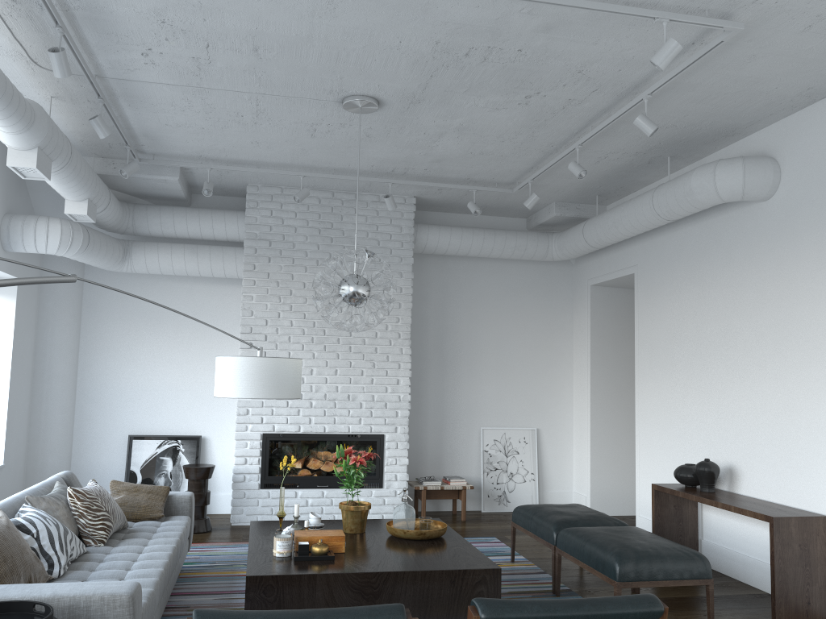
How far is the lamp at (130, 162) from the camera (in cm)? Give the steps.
Edges: (130, 148), (122, 177)
Real size ≈ 23.8 cm
Apparent size = sqrt((130 - 122)^2 + (177 - 148)^2) = 30 px
Focal length ≈ 720 px
Distance from the camera = focal length * real size / apparent size = 720 * 23.8 / 30 = 571.2 cm
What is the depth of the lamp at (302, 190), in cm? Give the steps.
Edges: (303, 177), (294, 201)
Real size ≈ 22.5 cm
Apparent size = sqrt((303 - 294)^2 + (201 - 177)^2) = 26 px
Distance from the camera = focal length * real size / apparent size = 720 * 22.5 / 26 = 623.1 cm
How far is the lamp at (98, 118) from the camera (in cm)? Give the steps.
Edges: (98, 98), (107, 137)
Real size ≈ 26.3 cm
Apparent size = sqrt((107 - 98)^2 + (137 - 98)^2) = 40 px
Distance from the camera = focal length * real size / apparent size = 720 * 26.3 / 40 = 473.4 cm
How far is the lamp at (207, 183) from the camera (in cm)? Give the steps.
Edges: (209, 169), (206, 197)
Real size ≈ 24.1 cm
Apparent size = sqrt((209 - 206)^2 + (197 - 169)^2) = 28 px
Distance from the camera = focal length * real size / apparent size = 720 * 24.1 / 28 = 619.7 cm
